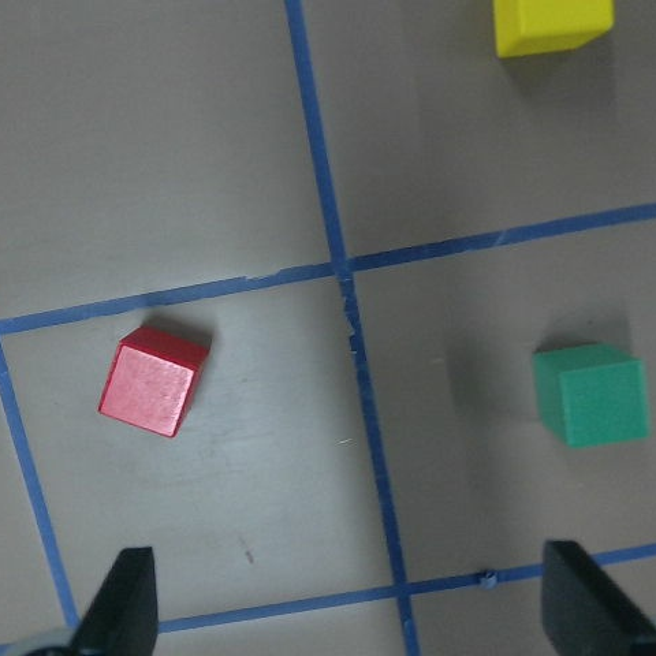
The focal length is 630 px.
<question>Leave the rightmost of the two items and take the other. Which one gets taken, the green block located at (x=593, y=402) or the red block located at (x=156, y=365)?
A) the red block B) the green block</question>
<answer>A</answer>
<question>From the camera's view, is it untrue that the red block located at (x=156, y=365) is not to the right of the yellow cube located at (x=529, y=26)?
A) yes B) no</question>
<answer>B</answer>
